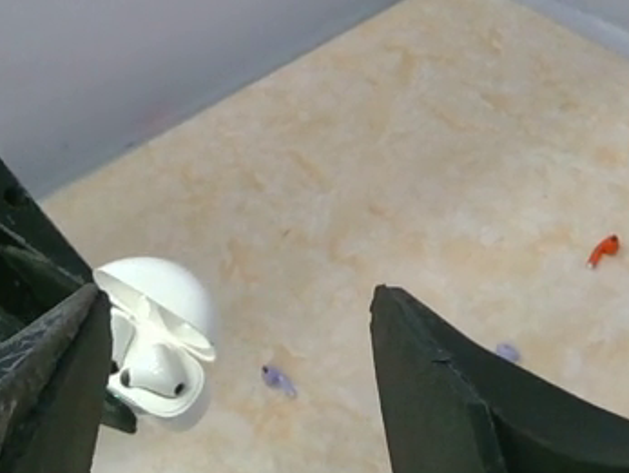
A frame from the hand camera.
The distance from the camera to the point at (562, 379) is 52.7 cm.
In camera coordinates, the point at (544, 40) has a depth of 76.4 cm.
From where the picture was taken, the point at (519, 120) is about 69.5 cm away.
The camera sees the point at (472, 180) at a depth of 65.8 cm.
